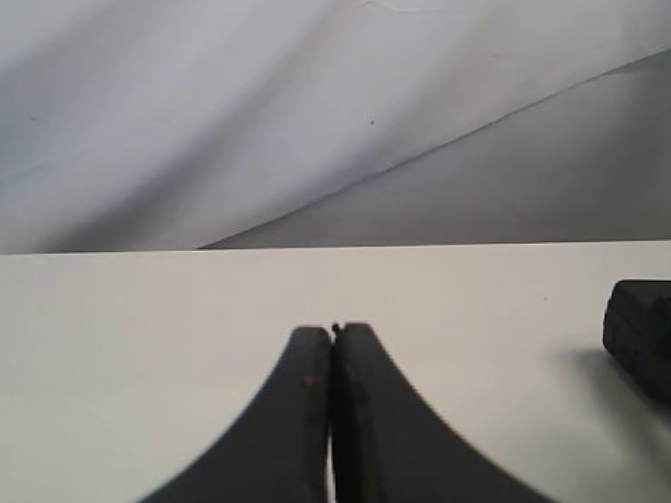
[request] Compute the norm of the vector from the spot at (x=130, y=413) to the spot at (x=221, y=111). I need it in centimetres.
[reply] 49.0 cm
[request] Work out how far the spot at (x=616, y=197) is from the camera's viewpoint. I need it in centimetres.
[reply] 109.1 cm
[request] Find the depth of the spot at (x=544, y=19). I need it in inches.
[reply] 36.8 in
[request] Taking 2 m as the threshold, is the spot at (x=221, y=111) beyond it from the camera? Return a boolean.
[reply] False
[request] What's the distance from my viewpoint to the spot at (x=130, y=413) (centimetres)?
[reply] 46.9 cm
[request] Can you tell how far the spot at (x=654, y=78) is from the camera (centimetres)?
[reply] 101.7 cm
